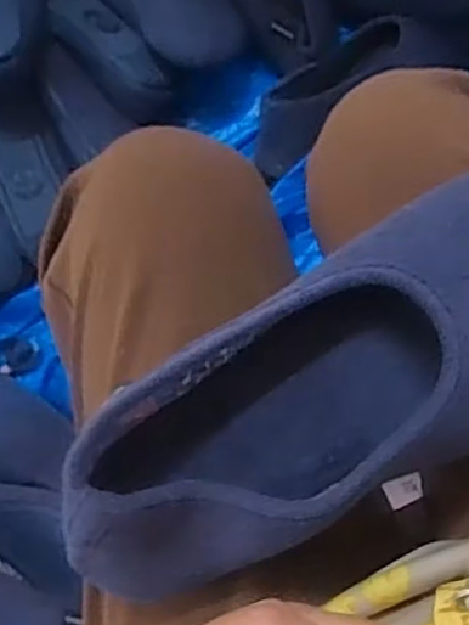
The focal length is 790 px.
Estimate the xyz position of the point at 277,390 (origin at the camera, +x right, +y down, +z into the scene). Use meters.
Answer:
(0.019, 0.034, 0.330)

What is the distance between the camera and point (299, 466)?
319mm

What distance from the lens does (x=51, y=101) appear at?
82.8 centimetres

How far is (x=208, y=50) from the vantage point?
31.46 inches

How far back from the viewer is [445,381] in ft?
0.920

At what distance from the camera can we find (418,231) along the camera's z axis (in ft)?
0.989

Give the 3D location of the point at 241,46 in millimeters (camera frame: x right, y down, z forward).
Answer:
(12, -248, 823)

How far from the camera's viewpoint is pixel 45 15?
32.40 inches

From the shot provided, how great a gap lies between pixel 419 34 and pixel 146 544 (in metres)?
0.635

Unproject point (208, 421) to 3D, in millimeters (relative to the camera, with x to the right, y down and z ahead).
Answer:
(-10, 46, 330)

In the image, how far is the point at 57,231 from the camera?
1.421 feet

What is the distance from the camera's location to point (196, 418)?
329 mm

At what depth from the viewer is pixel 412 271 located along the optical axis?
29.4 centimetres
